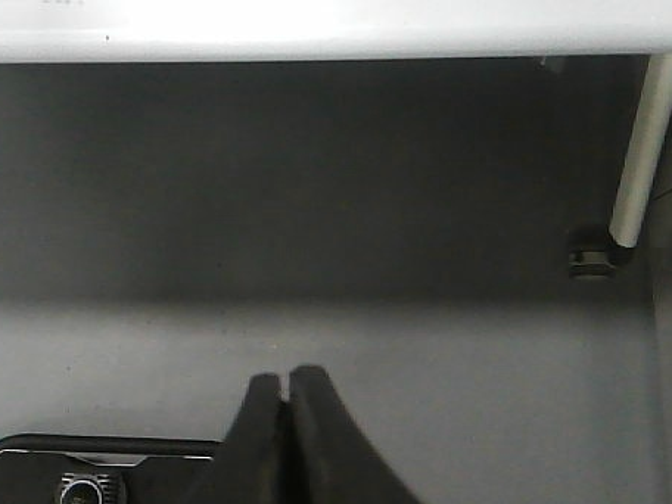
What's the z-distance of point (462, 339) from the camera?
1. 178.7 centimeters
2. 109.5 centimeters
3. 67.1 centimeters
2. 109.5 centimeters

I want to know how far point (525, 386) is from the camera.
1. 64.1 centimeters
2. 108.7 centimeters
2. 108.7 centimeters

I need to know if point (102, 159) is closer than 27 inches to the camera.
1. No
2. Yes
1. No

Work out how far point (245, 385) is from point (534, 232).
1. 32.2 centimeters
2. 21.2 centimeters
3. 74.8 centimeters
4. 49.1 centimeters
4. 49.1 centimeters

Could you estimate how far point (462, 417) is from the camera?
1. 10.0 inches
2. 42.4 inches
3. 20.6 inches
2. 42.4 inches

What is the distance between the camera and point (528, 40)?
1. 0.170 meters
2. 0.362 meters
2. 0.362 meters

